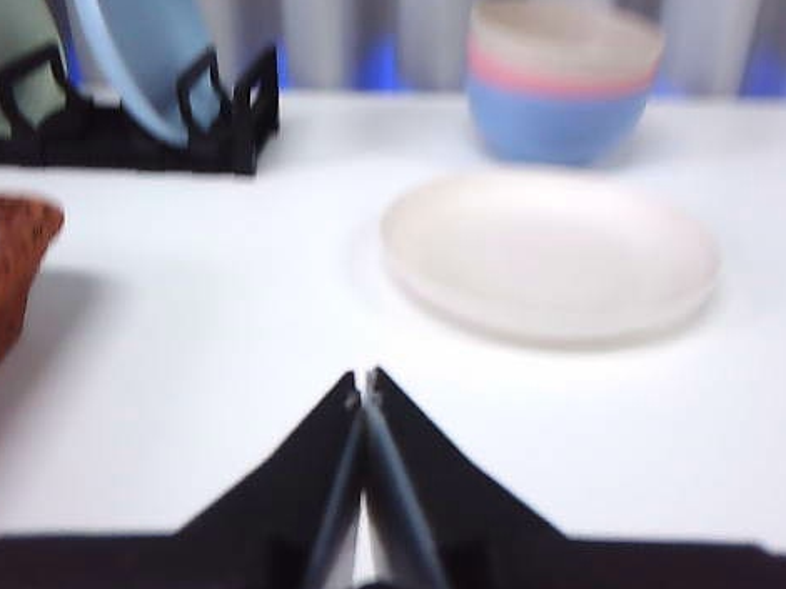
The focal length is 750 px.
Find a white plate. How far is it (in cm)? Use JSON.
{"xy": [528, 256], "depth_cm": 47.8}
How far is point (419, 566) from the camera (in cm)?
8.4
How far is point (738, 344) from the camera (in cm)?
40.2
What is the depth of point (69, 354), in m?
0.393
